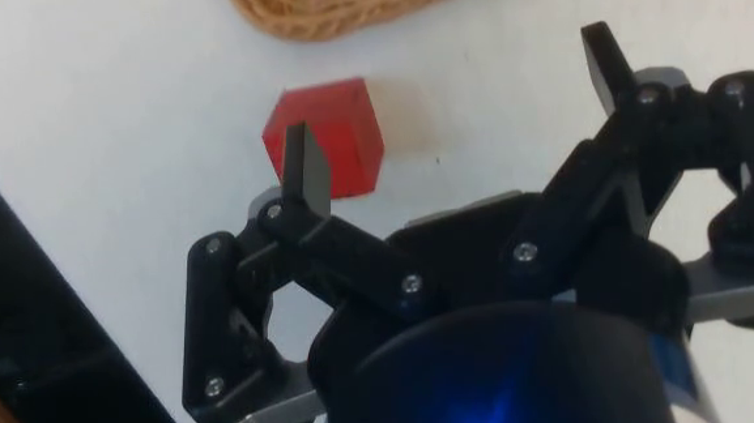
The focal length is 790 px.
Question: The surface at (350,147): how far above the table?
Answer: 4.9 centimetres

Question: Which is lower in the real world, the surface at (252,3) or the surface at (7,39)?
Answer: the surface at (7,39)

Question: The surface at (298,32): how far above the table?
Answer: 6.0 centimetres

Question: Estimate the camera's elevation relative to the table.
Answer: 39.1 centimetres

